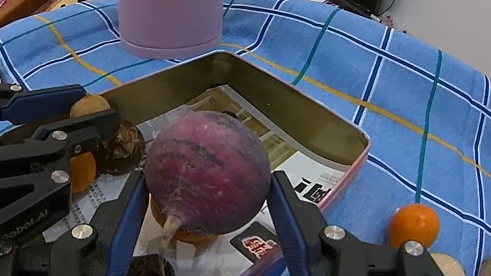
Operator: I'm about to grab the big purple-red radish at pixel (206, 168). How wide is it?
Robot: 1.8 inches.
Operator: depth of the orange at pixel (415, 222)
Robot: 5.0 inches.
